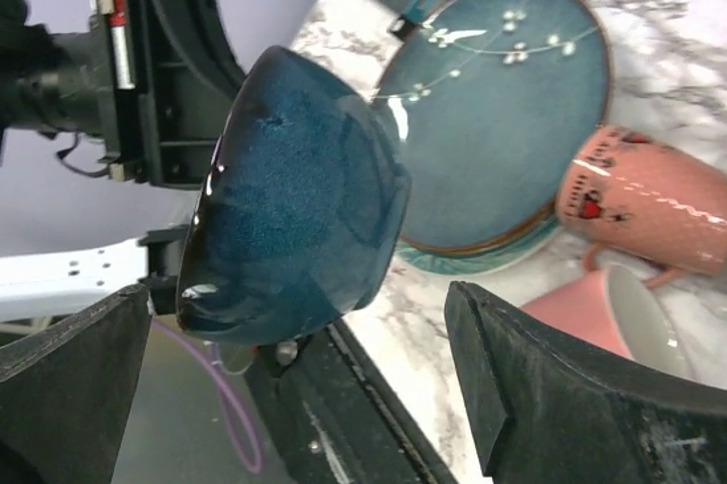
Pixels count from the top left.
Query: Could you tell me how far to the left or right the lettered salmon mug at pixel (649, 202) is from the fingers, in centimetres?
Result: Looks like 18.4 centimetres right.
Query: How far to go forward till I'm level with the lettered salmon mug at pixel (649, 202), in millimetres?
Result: Something like 108 millimetres.
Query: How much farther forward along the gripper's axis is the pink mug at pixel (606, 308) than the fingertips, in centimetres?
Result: Estimated 5.5 centimetres.
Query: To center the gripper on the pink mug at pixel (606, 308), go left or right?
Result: The pink mug at pixel (606, 308)? right.
